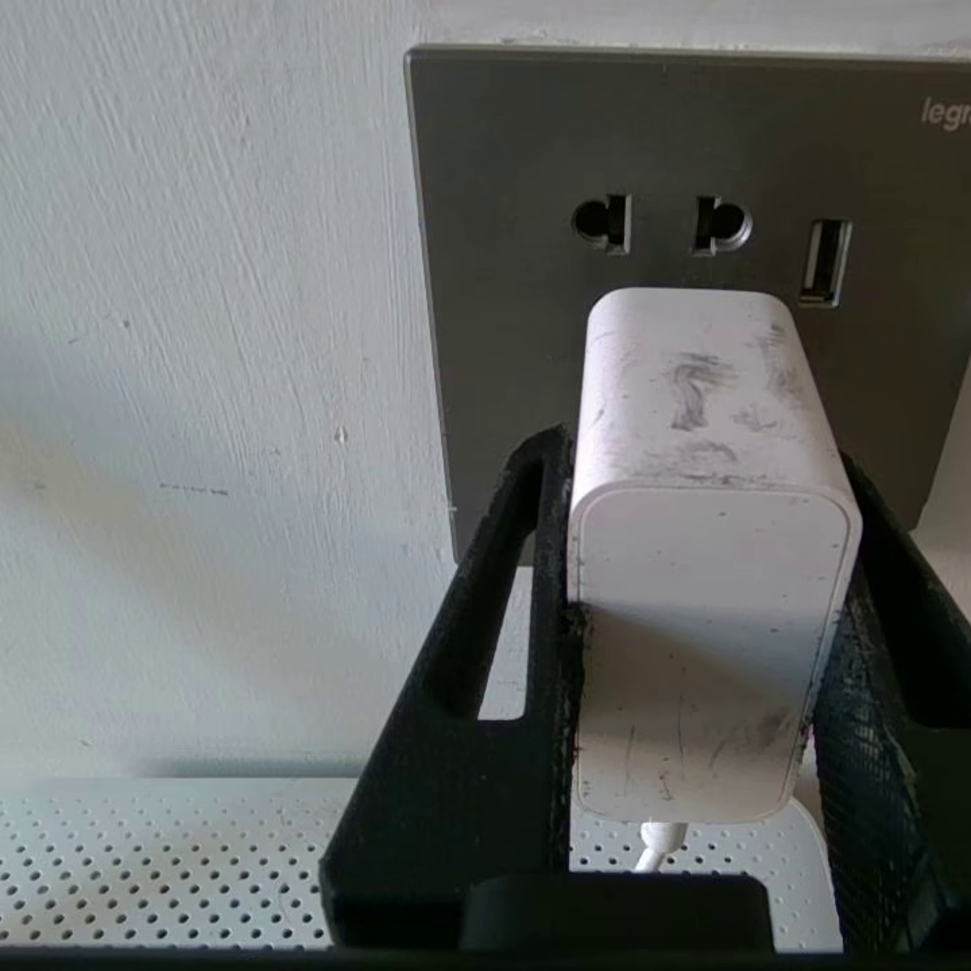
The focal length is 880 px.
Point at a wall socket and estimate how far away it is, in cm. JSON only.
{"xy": [726, 149], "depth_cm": 12.7}
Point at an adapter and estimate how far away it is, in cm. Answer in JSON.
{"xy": [705, 538], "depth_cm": 9.4}
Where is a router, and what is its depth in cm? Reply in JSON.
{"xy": [146, 862], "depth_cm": 19.3}
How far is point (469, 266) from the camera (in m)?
0.137
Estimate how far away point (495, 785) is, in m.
0.074
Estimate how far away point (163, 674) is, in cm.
20.1
